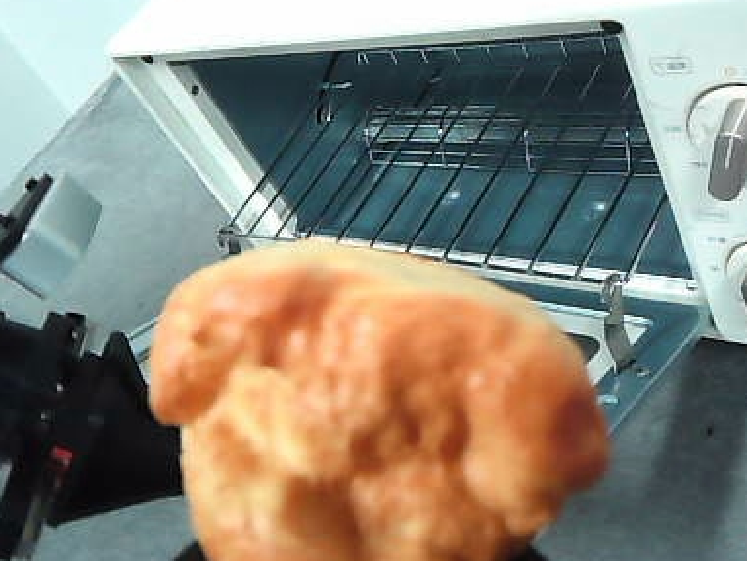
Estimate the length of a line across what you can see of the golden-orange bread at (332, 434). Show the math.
True span ~ 4.2 cm
Edge pixels: (157, 333), (523, 544)
Span in the image = sqrt((523 - 157)**2 + (544 - 333)**2) = 422 px
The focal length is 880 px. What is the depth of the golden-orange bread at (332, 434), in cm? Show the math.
Depth = focal length * true span / span in the image = 880 * 4.2 / 422 = 8.8 cm
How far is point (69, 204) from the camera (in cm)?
35.9
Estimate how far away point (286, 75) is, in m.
0.54
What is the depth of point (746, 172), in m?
0.29
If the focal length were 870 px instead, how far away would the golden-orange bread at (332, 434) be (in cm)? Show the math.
Depth = focal length * true span / span in the image = 870 * 4.2 / 422 = 8.7 cm
